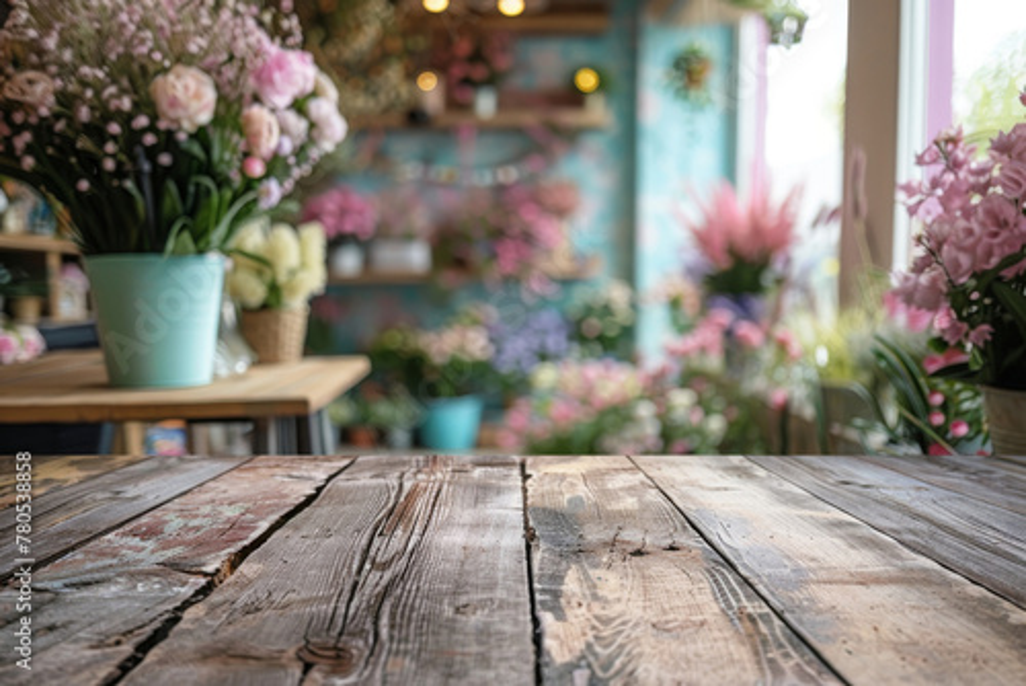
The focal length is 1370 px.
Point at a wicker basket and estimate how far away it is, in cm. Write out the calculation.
Location: (275, 333)
Opposite edges: (241, 327), (304, 337)
Size in pixels = √((304 - 241)² + (337 - 327)²) = 64 px
True size ≈ 11.6 cm
Depth = focal length · true size / size in pixels = 1370 · 11.6 / 64 = 248.3 cm
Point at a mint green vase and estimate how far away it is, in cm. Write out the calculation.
Location: (156, 317)
Opposite edges: (138, 255), (179, 387)
Size in pixels = √((179 - 138)² + (387 - 255)²) = 138 px
True size ≈ 20.9 cm
Depth = focal length · true size / size in pixels = 1370 · 20.9 / 138 = 207.5 cm
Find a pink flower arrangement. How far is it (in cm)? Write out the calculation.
Location: (499, 239)
Opposite edges: (436, 239), (563, 237)
Size in pixels = √((563 - 436)² + (239 - 237)²) = 127 px
True size ≈ 41.7 cm
Depth = focal length · true size / size in pixels = 1370 · 41.7 / 127 = 449.8 cm
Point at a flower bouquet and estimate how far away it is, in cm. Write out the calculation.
Location: (275, 284)
Opposite edges: (271, 360), (282, 224)
Size in pixels = √((282 - 271)² + (360 - 224)²) = 136 px
True size ≈ 23.9 cm
Depth = focal length · true size / size in pixels = 1370 · 23.9 / 136 = 240.8 cm
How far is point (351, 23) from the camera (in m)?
4.167
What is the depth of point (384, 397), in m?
4.413
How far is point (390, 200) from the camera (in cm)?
458.8
